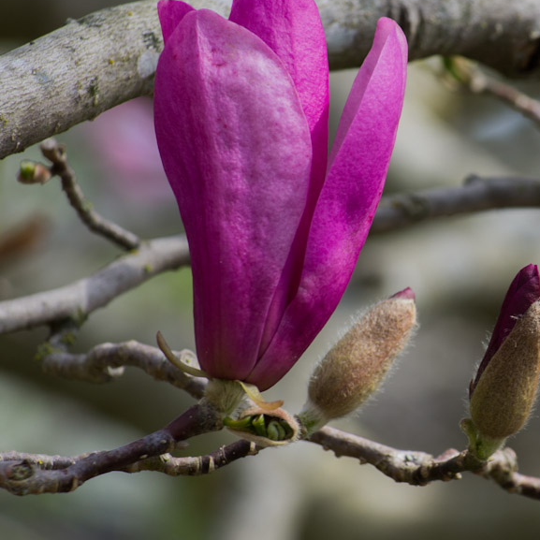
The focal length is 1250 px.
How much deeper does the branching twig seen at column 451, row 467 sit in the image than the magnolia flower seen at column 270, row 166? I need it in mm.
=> It's 38 mm farther away.
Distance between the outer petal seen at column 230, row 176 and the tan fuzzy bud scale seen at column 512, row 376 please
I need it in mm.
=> Around 74 mm, point to point.
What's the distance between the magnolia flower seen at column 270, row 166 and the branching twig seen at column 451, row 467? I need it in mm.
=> The distance is about 86 mm.
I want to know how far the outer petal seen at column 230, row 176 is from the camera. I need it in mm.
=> Depth: 243 mm.
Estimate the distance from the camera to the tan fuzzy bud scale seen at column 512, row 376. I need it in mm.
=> It's roughly 264 mm from the lens.
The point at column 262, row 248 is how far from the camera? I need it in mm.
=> About 247 mm.
